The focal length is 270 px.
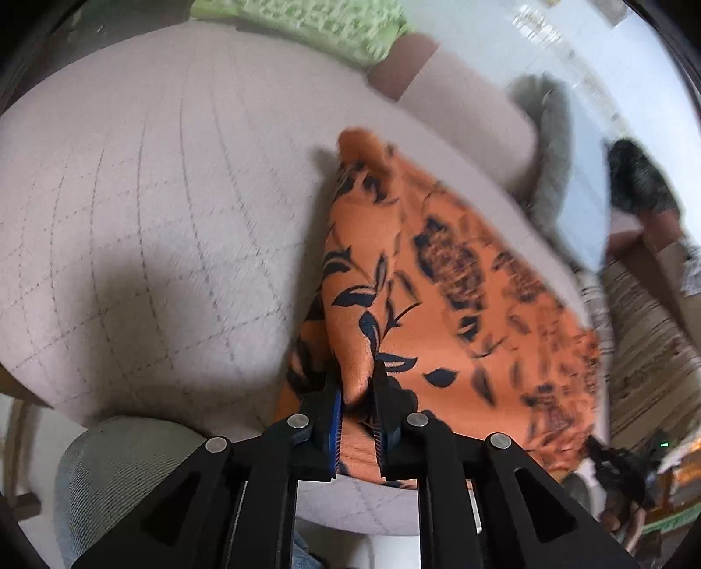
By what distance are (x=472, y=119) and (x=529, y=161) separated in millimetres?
198

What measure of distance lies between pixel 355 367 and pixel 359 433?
0.036 m

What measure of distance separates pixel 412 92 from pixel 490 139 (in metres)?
0.235

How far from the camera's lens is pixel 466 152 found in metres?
0.596

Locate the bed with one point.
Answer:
(153, 197)

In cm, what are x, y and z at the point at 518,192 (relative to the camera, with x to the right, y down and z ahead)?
(47.6, -28.3, 62.6)

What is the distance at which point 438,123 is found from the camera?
559 mm

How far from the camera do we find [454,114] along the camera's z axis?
537 mm

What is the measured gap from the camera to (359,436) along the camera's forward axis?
114mm

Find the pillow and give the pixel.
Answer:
(306, 22)

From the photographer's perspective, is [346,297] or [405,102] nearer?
[346,297]

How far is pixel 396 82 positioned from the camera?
0.502m

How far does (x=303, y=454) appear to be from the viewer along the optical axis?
66 millimetres

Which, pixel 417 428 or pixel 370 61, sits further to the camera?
pixel 370 61

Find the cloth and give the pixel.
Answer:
[438, 285]

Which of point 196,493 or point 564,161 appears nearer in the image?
point 196,493

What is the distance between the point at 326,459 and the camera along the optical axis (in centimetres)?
6.5

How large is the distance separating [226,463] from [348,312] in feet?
0.270

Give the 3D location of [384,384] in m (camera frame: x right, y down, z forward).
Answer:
(0.013, 0.035, 0.098)

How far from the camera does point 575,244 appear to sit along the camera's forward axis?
565mm
